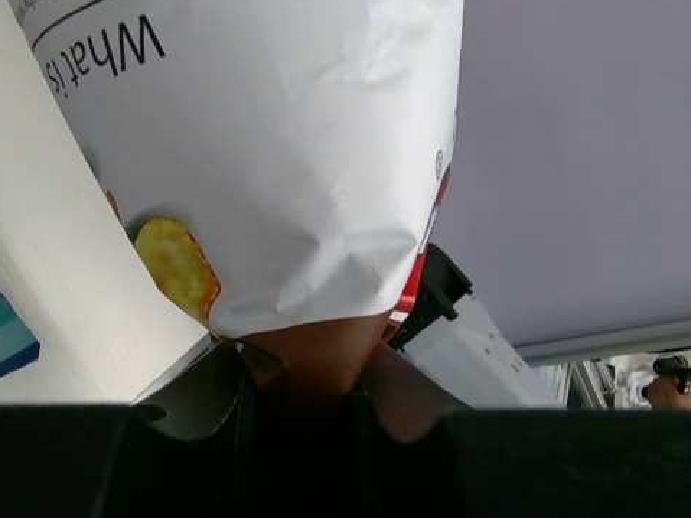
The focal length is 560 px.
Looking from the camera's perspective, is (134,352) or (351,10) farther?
(134,352)

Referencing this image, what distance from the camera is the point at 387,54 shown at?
0.089 metres

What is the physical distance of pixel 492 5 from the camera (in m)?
0.622

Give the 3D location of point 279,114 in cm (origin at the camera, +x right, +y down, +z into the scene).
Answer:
(-1.0, -2.2, 8.4)

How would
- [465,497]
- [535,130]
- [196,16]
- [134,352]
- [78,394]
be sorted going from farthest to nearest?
1. [535,130]
2. [134,352]
3. [78,394]
4. [196,16]
5. [465,497]

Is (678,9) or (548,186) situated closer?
(678,9)

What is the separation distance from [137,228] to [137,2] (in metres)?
0.037

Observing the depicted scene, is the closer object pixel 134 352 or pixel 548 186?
pixel 134 352

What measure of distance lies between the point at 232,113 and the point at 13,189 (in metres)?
0.314

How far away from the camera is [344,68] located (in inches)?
3.39

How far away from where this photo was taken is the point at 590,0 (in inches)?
23.02

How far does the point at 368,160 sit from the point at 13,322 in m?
0.283

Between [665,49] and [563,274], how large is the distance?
287mm

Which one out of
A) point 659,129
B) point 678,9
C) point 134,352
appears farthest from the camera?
point 659,129

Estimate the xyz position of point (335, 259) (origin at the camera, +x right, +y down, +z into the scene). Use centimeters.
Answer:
(-0.2, 0.0, 8.7)

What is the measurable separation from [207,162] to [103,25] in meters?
0.028

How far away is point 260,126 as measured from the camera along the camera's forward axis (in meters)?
0.085

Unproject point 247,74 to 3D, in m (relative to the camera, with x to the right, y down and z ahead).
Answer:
(-0.015, -0.028, 0.084)

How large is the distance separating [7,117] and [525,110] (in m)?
0.539

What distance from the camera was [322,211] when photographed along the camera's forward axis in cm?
8.6

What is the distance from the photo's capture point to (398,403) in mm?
80

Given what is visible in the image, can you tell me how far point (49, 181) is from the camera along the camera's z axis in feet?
1.170

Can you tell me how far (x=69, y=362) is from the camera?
339mm
